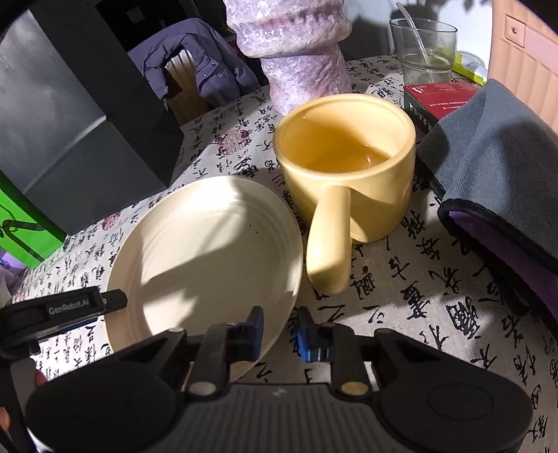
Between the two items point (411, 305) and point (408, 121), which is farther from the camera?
point (411, 305)

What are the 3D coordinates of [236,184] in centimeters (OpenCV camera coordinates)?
(-4.1, -6.2, 23.4)

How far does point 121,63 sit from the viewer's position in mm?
221

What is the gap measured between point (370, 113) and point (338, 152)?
5.2cm

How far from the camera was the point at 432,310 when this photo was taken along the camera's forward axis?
0.15 metres

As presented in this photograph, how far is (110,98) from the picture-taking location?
0.21m

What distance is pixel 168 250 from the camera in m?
0.26

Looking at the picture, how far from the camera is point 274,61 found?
0.24m

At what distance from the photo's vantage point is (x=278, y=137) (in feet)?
0.55

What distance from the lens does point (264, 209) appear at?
0.722ft

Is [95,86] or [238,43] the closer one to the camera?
[95,86]

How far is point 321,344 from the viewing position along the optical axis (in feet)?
0.30

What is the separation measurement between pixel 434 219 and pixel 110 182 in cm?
37.5

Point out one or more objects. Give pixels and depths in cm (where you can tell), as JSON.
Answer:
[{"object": "mottled purple vase", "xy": [299, 55], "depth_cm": 22.9}, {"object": "grey cloth", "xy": [496, 150]}]

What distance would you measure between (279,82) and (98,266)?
335mm

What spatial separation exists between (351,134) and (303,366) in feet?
0.61

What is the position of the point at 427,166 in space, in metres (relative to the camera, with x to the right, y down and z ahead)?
(0.122, -0.070, 0.181)

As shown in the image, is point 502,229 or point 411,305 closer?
point 502,229
